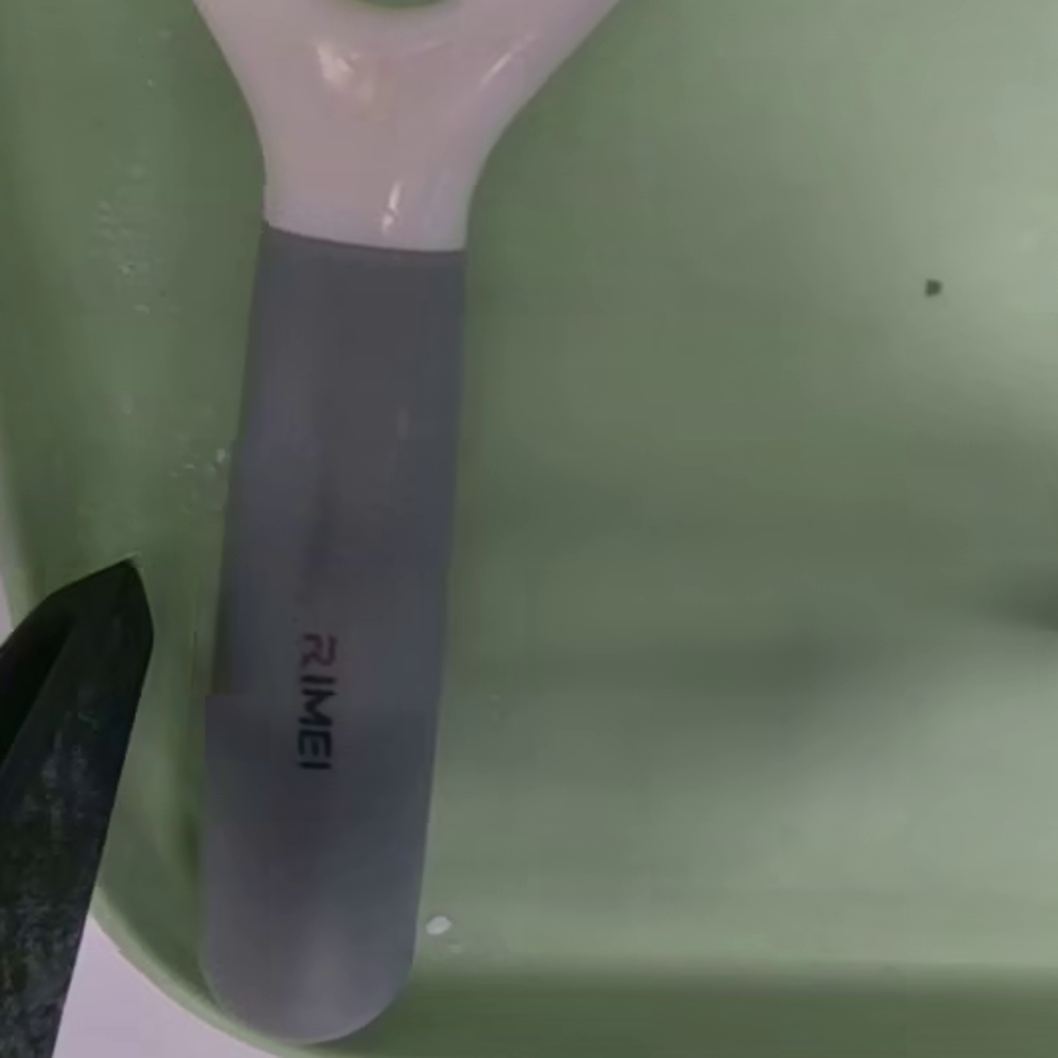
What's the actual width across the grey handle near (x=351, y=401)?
I'd put it at 2.1cm.
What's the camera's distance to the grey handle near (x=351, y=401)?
Approximately 10.8cm.
